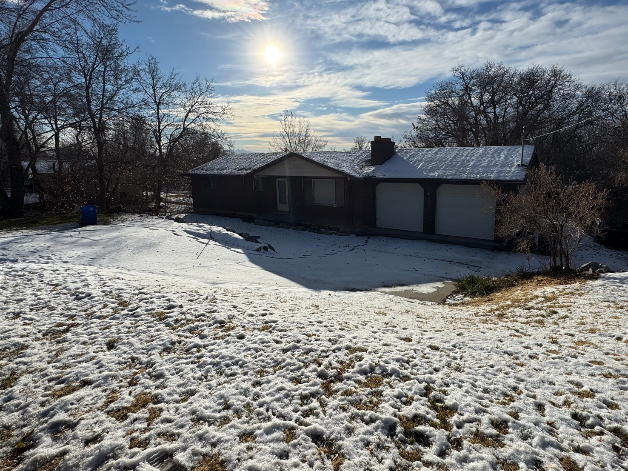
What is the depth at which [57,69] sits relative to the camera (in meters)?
14.9

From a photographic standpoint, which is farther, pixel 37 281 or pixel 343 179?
pixel 343 179

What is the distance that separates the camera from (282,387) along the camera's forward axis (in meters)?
3.94

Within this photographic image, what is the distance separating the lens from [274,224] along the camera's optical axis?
19.4 meters

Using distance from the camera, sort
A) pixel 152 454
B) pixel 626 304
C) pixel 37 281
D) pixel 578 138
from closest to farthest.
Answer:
pixel 152 454 → pixel 626 304 → pixel 37 281 → pixel 578 138

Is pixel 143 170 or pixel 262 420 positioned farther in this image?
pixel 143 170

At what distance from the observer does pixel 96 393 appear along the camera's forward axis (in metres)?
3.97

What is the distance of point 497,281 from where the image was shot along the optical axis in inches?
370

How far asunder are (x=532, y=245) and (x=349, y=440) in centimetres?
1352

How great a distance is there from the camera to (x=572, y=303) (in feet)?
20.9

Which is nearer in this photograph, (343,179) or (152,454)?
(152,454)

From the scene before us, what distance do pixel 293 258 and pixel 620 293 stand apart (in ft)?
30.9

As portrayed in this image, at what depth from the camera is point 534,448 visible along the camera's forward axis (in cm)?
281

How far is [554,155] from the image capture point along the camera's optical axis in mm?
25481

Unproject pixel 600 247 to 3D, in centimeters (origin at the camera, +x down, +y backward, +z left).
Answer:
(55, -1512, -1377)

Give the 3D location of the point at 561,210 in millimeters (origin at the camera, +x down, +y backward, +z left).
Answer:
(-663, -8369, -6559)

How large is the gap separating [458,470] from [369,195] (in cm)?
1519

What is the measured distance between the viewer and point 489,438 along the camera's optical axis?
2982mm

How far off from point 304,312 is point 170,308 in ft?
7.37

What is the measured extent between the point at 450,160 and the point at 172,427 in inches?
625

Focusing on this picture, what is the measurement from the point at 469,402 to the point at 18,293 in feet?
24.4

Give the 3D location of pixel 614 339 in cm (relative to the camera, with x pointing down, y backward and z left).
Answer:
(152, -469, -443)

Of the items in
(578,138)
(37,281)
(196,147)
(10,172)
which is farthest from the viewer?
(196,147)
